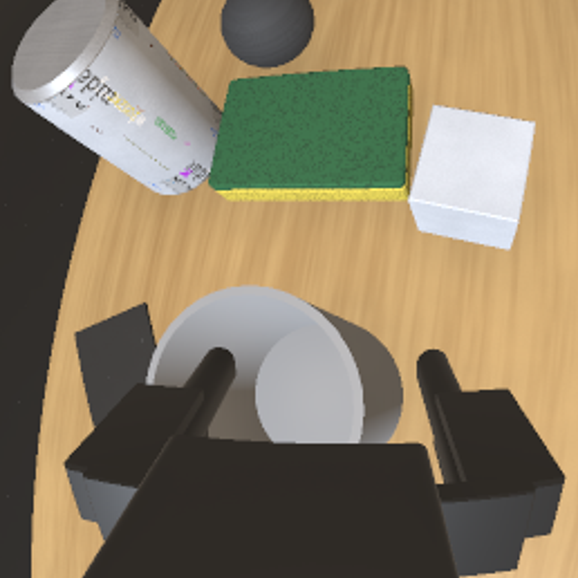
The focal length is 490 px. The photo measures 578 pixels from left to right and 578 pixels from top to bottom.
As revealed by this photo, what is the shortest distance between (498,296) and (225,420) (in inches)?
5.39

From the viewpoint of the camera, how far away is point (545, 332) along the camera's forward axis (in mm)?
205

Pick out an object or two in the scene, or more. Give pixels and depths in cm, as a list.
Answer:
- ball (267,21): 23.3 cm
- block (471,175): 18.4 cm
- tile (115,357): 28.1 cm
- sponge (317,137): 23.6 cm
- can (117,90): 19.3 cm
- mug (285,368): 24.2 cm

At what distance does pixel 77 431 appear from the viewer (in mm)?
286

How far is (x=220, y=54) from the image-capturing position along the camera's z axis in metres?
0.301

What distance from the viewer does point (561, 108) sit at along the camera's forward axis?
0.711 feet

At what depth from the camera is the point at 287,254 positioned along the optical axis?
10.11 inches

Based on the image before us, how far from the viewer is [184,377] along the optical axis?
0.604 feet

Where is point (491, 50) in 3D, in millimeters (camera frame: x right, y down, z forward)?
(114, -134, 236)

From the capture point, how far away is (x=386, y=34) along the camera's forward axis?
26.1cm

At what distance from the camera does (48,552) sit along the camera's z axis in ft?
0.922

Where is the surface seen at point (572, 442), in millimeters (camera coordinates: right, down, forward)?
(126, 76, 192)

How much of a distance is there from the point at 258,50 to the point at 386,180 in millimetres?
106
